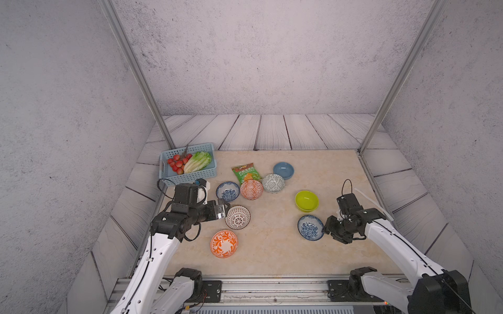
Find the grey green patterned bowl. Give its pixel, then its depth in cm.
(273, 183), 106.3 cm
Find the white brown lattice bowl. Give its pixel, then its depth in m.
(238, 218), 0.930 m
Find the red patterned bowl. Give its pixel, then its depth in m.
(250, 189), 1.037 m
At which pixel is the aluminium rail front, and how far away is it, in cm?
(251, 294), 74.1 cm
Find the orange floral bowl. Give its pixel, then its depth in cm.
(223, 244), 85.4 cm
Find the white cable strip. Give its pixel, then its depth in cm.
(373, 202), 99.2 cm
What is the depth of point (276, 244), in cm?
86.8
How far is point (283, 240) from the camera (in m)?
0.881
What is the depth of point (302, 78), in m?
0.933
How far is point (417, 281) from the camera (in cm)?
40.7
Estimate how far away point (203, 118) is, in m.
1.099
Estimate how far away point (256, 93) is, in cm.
99.0
